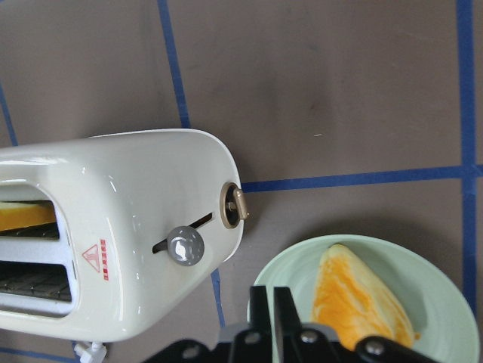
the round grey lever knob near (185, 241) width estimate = 2 centimeters
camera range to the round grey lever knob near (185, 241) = 21 centimeters
